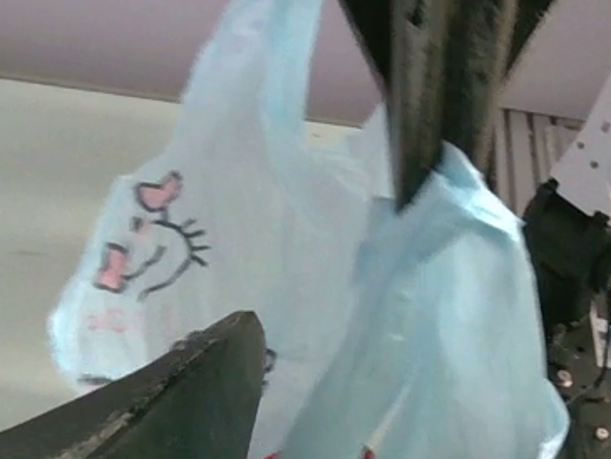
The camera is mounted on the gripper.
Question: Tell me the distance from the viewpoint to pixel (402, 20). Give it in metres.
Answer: about 0.097 m

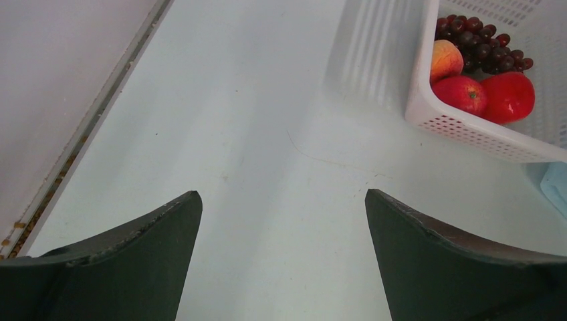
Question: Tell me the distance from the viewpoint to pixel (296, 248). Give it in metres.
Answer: about 0.352 m

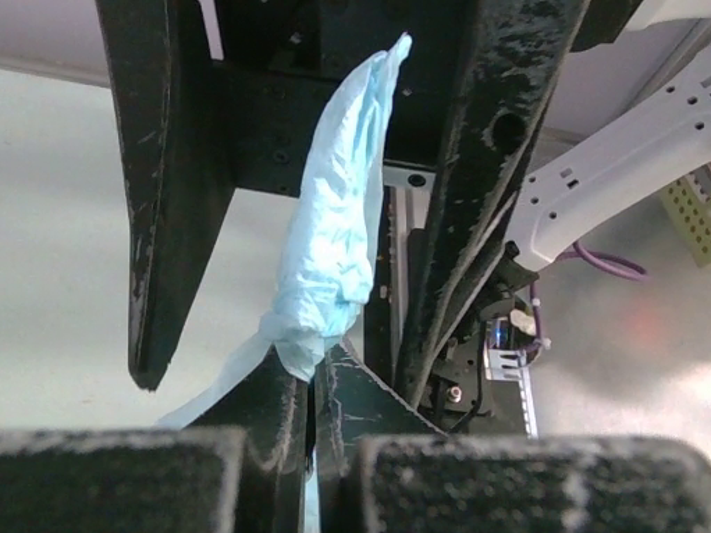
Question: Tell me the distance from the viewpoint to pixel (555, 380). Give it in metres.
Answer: about 0.601 m

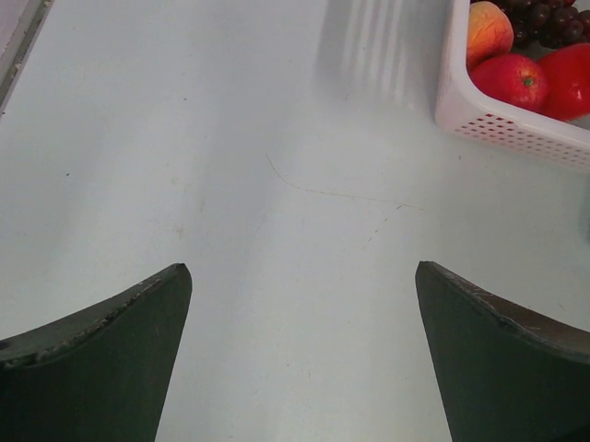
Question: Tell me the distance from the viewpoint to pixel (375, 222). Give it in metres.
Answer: about 0.377 m

